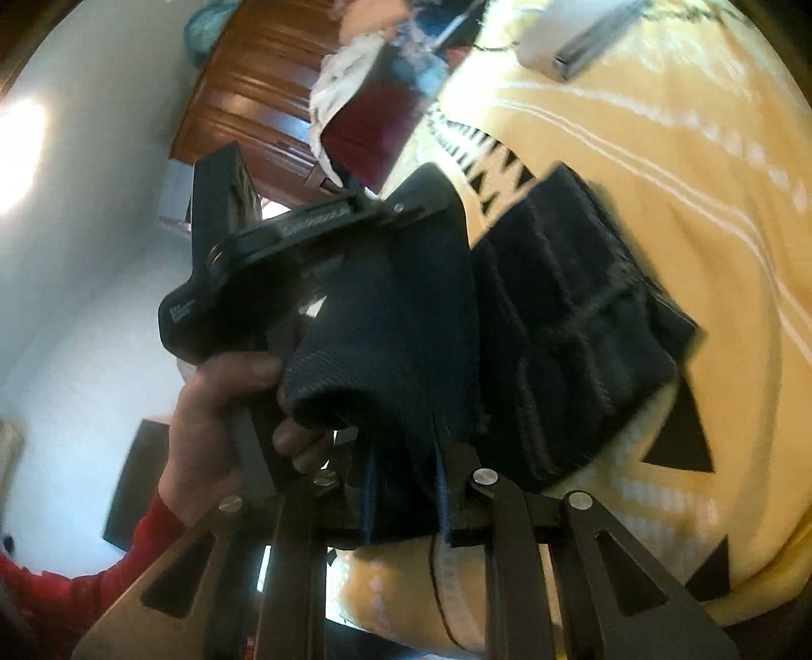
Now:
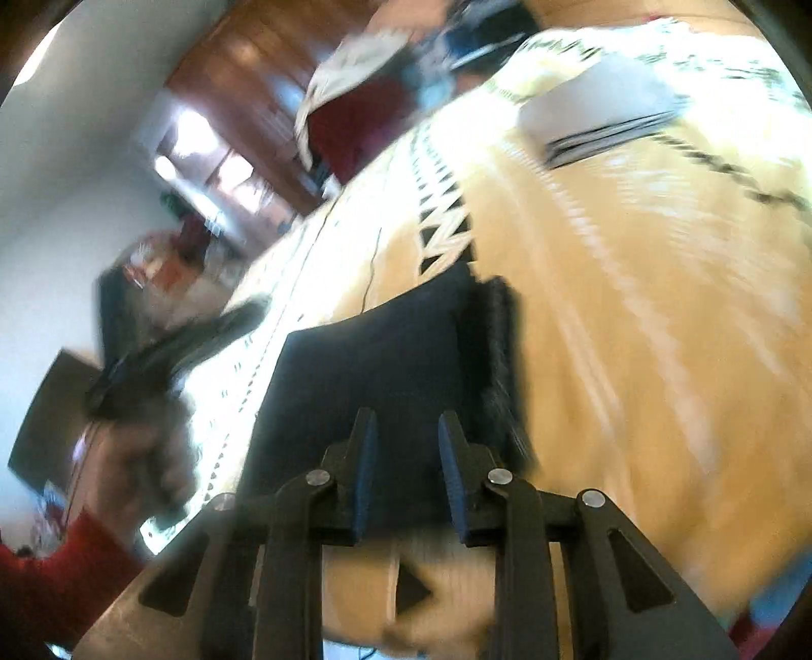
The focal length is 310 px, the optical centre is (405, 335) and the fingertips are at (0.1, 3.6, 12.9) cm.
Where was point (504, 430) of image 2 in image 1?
[645, 295]
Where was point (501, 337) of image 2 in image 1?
[596, 212]
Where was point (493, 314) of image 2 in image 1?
[580, 197]
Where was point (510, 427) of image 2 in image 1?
[650, 290]
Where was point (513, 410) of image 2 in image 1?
[644, 276]
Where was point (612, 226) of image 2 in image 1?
[649, 90]
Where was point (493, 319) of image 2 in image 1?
[582, 200]
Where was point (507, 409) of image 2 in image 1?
[638, 275]
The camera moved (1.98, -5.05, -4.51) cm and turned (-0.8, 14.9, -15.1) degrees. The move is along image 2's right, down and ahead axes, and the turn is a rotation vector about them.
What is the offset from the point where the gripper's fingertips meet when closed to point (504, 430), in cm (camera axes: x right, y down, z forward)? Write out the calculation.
Match in image 1: (645, 295)
Lens distortion: significant, but it mostly cancels in the depth
Without the rotation = (645, 295) rotated by (0.8, -14.9, 15.1) degrees = (539, 342)
Shift in y = 342 - 430 = -88 px
Pixels from centre = 342 - 335 = 7 px
Depth = (focal length × move down - pixels from centre × move ahead) / shift = (310 × (-5.05) - 7 × (-4.51)) / (-88) = (-1565.5 - (-31.57)) / (-88) = -1533.93 / (-88) = 17.4 cm
Right of the camera ≈ 6.0 cm
Down from the camera ≈ 5.8 cm
Offset = (right, down, depth) - fingertips = (6.0, 5.8, 17.4) - (0.1, 3.6, 12.9) = (5.9, 2.2, 4.5) cm
Is that point where the fingertips would close? no
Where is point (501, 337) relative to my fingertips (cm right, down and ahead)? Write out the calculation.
Match in image 1: (596, 212)
Lens distortion: too large to triangulate
Depth by eye ≈ 22.4 cm
Right of the camera ≈ 7.2 cm
Down from the camera ≈ 0.2 cm
Offset = (right, down, depth) - fingertips = (7.2, 0.2, 22.4) - (0.1, 3.6, 12.9) = (7.1, -3.4, 9.5) cm
Is that point where the fingertips would close? no
